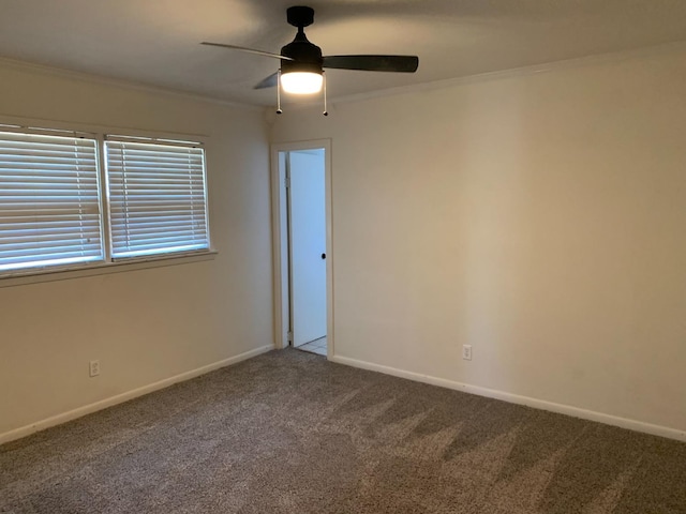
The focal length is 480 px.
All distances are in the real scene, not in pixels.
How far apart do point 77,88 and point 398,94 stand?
2.29 metres

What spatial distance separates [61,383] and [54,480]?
2.70 feet

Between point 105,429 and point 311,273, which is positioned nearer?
point 105,429

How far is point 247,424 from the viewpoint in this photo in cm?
323

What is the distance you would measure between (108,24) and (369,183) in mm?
2237

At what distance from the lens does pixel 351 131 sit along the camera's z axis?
4090 millimetres

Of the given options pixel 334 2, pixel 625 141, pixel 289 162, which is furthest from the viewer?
pixel 289 162

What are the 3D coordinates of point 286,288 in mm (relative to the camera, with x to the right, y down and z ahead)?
(-566, 318, 4848)

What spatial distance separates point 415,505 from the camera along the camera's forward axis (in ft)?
7.72

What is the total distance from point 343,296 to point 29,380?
95.1 inches

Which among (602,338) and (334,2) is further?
(602,338)

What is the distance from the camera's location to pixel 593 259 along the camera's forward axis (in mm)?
3113

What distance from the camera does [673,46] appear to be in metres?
2.73

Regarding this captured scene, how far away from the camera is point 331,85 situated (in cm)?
361

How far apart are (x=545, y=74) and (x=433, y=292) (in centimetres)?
173

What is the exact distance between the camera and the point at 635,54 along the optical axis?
2846mm

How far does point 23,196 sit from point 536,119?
3.35m

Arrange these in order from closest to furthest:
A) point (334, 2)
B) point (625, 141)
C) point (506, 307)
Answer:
point (334, 2) → point (625, 141) → point (506, 307)

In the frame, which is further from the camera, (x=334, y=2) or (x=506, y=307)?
(x=506, y=307)

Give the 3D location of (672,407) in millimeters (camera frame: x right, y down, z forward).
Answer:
(2012, 920, 2945)

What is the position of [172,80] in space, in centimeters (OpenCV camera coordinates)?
(-123, -127, 347)

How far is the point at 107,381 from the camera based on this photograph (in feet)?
11.6

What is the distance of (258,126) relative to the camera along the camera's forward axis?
14.9ft
